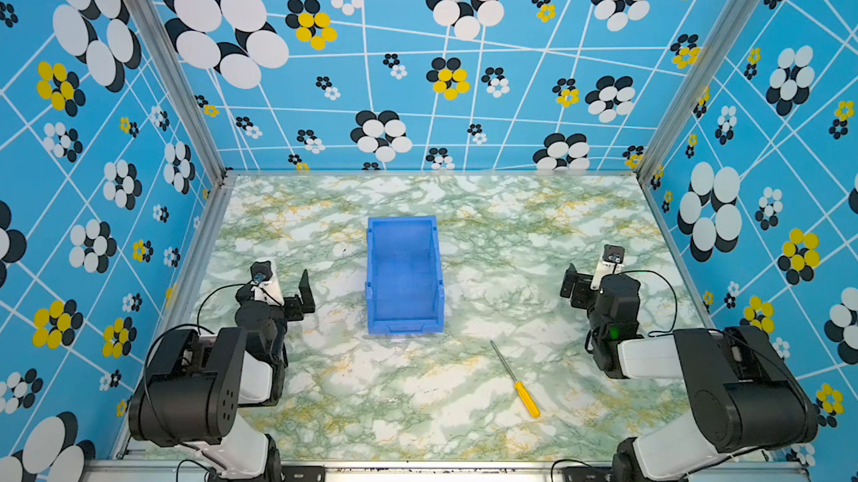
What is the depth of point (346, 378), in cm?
87.7
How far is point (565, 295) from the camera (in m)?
0.911
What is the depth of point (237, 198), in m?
1.180
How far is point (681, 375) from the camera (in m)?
0.559
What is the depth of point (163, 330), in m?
0.994
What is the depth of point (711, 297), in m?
0.998
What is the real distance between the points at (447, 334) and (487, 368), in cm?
10.4
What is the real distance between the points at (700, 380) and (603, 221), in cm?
67.6
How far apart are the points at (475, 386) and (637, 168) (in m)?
0.788
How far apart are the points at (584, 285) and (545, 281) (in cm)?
16.2
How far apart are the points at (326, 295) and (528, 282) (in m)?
0.457
